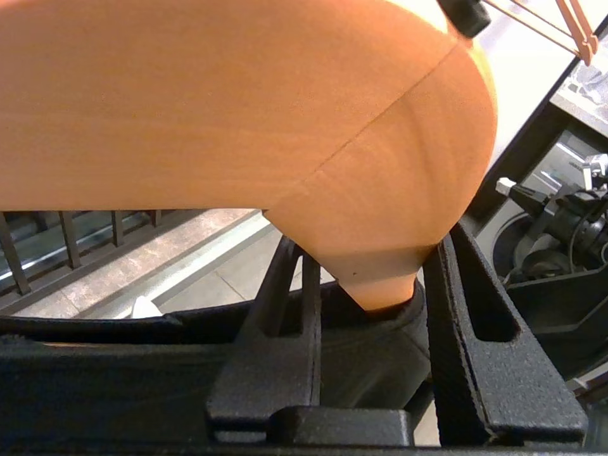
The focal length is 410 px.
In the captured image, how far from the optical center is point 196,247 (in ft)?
4.62

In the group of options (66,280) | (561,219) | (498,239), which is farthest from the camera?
(498,239)

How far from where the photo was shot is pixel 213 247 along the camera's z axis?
1593mm

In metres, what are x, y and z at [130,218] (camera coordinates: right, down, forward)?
(-0.523, -0.030, 1.293)

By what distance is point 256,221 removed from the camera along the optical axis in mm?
1717

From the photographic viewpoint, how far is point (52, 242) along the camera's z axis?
110.1 centimetres

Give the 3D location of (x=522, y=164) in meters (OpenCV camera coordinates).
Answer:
(0.820, -0.240, 1.494)

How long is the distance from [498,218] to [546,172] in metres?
0.25

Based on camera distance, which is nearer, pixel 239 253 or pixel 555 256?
pixel 555 256

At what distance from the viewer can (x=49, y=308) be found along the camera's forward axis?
1119 mm

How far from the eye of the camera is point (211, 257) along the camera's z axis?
1.60 metres

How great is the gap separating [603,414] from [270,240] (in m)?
1.55

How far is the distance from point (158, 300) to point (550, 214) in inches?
50.16

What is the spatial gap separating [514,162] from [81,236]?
146.7cm

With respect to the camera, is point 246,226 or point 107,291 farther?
point 246,226

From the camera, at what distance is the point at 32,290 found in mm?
1097

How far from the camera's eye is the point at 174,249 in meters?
1.36

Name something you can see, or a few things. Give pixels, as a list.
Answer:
- broad orange wooden hanger (215, 107)
